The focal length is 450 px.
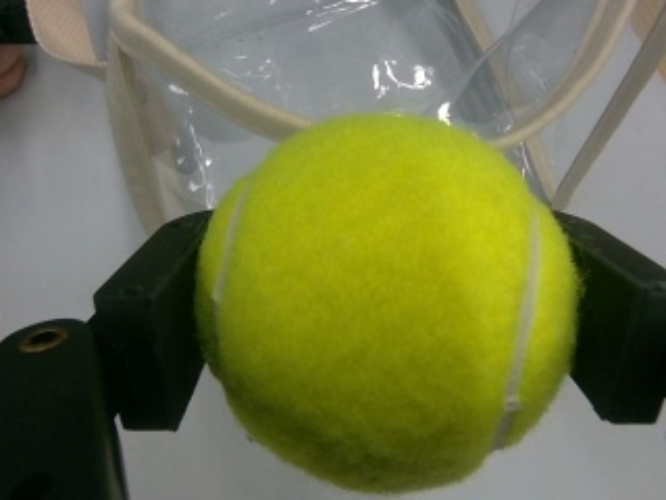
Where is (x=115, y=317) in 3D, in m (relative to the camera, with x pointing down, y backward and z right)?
(0.011, -0.071, -0.034)

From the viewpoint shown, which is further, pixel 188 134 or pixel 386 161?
pixel 188 134

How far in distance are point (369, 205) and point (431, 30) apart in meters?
0.318

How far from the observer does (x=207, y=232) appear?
8.7 cm

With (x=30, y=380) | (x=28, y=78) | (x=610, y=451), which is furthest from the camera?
(x=28, y=78)

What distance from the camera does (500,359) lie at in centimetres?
6.6

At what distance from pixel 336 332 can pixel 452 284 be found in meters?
0.018

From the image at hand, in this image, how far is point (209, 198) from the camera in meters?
0.315

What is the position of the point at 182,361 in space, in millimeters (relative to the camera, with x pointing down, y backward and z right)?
(20, -81, -27)

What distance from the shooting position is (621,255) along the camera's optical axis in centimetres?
8.0

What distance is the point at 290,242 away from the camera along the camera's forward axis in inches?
2.77

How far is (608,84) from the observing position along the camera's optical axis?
0.313 meters

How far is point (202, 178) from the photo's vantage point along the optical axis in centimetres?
31.9

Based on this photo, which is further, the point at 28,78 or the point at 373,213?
the point at 28,78

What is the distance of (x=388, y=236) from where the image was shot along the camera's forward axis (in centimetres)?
6.7

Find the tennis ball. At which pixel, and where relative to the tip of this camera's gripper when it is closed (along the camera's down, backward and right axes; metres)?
(383, 303), offset (0.001, 0.048, -0.003)

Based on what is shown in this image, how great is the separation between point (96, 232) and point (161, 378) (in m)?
0.280

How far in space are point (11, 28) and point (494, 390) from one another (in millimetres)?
297
